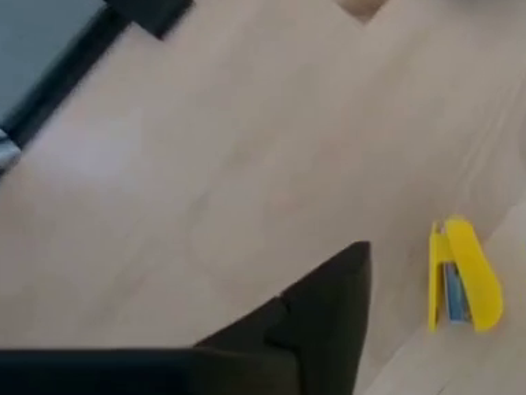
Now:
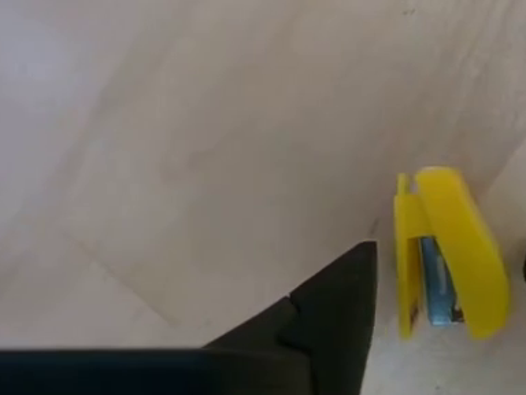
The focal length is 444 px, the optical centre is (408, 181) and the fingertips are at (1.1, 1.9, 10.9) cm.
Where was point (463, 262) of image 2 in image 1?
[473, 280]
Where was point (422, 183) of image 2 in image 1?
[448, 226]
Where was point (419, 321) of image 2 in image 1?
[442, 320]
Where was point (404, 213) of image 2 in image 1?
[435, 246]
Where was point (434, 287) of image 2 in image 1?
[453, 296]
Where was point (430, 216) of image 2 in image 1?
[452, 248]
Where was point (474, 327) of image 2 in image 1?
[480, 321]
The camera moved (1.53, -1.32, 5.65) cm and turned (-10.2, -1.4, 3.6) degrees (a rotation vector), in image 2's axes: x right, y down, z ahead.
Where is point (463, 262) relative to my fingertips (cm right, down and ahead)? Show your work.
Match in image 1: (473, 280)
Lens distortion: small
With the camera's turn undone = (473, 280) rotated by (10.2, 1.4, -3.6) degrees = (486, 195)
Parallax in y = 195 - 262 = -67 px
Pixels from centre = 195 - 181 = 14 px
Depth = (focal length × move down - pixels from centre × move ahead) / parallax = (444 × (-1.32) - 14 × 5.65) / (-67) = (-586.08 - 79.1) / (-67) = -665.18 / (-67) = 9.9 cm
Right of the camera = (x - centre x) × depth / focal length = (463 - 408) × 9.9 / 444 = 1.2 cm
Down from the camera = (y - centre y) × depth / focal length = (262 - 181) × 9.9 / 444 = 1.8 cm
From the fingertips = (right, down, depth) - fingertips = (1.2, 1.8, 9.9) - (1.1, 1.9, 10.9) = (0.1, -0.1, -1.0) cm
Is that point where the fingertips would close? yes
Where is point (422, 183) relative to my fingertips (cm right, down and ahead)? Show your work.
Match in image 1: (448, 226)
Lens distortion: small
With the camera's turn undone = (448, 226) rotated by (10.2, 1.4, -3.6) degrees = (459, 144)
Parallax in y = 144 - 183 = -39 px
Pixels from centre = 144 - 181 = -37 px
Depth = (focal length × move down - pixels from centre × move ahead) / parallax = (444 × (-1.32) - (-37) × 5.65) / (-39) = (-586.08 - (-209.05)) / (-39) = -377.03 / (-39) = 9.7 cm
Right of the camera = (x - centre x) × depth / focal length = (422 - 408) × 9.7 / 444 = 0.3 cm
Down from the camera = (y - centre y) × depth / focal length = (183 - 181) × 9.7 / 444 = 0.0 cm
From the fingertips = (right, down, depth) - fingertips = (0.3, 0.0, 9.7) - (1.1, 1.9, 10.9) = (-0.8, -1.9, -1.2) cm
Is that point where the fingertips would close? no
